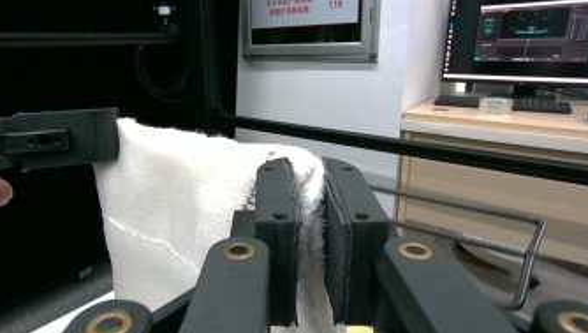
<question>is point (x=73, y=131) more distant from the lens than point (x=441, y=214)
(yes/no)</question>
<answer>No</answer>
<question>Which one is closer to the lens, point (x=53, y=325) or point (x=536, y=261), in this image?</question>
<answer>Point (x=53, y=325)</answer>
<question>Which of these is closer to the viewer: point (x=43, y=199) or point (x=382, y=249)?</question>
<answer>Point (x=382, y=249)</answer>
